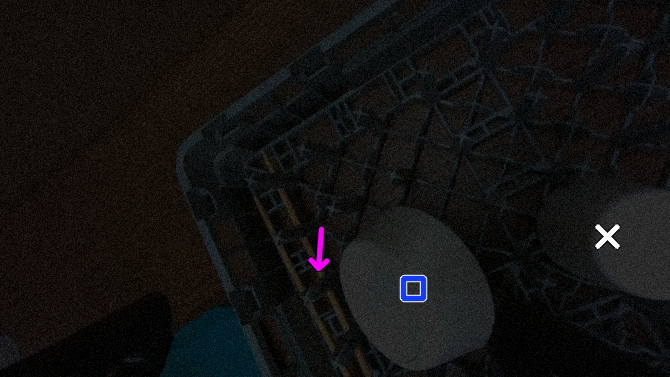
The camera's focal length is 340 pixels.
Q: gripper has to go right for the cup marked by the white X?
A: Yep.
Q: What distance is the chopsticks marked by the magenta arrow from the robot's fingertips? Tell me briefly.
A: approx 24 cm
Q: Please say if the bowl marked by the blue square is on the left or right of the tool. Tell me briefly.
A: Easy: right.
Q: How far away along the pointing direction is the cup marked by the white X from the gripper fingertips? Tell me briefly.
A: About 8 cm along the axis.
